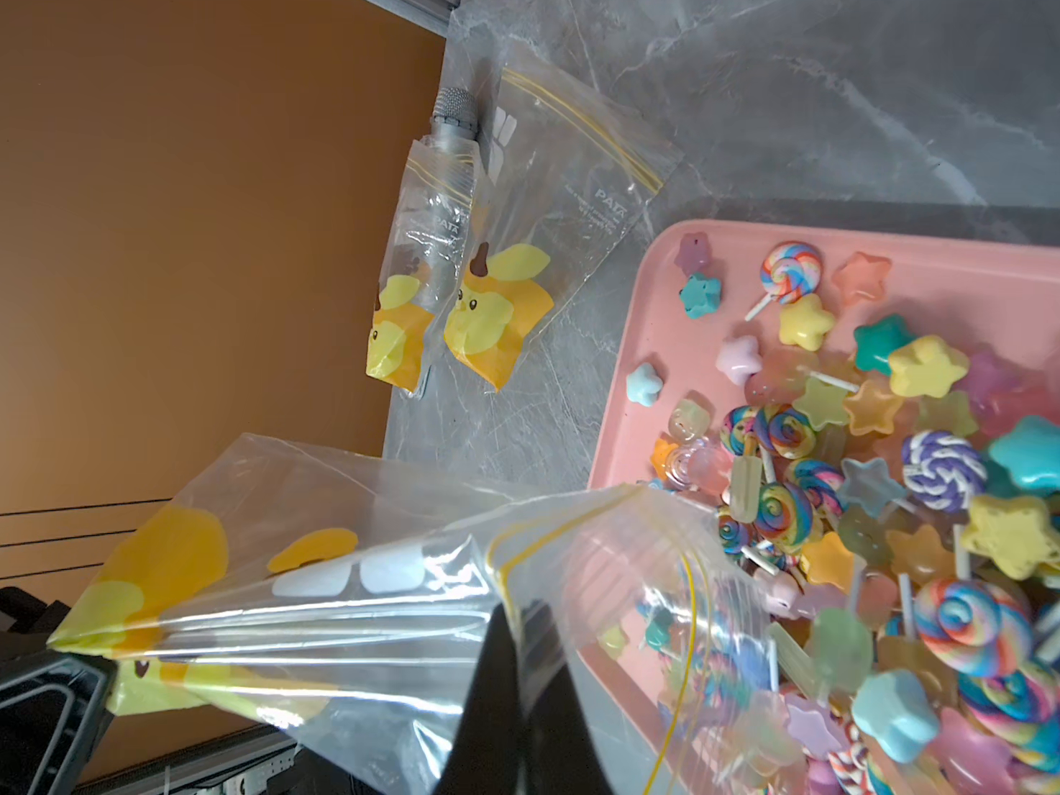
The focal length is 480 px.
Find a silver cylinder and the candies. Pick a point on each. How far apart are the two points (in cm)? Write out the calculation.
Silver cylinder: at (455, 115), depth: about 46.8 cm
Candies: at (894, 493), depth: about 18.2 cm
Offset across the image: about 33.4 cm
Depth offset = 46.8 - 18.2 = 28.6 cm
Distance = sqrt(offset across the image^2 + depth offset^2) = sqrt(33.4^2 + 28.6^2) = 44.0 cm
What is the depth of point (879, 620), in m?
0.173
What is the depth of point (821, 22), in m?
0.232
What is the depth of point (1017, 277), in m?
0.168
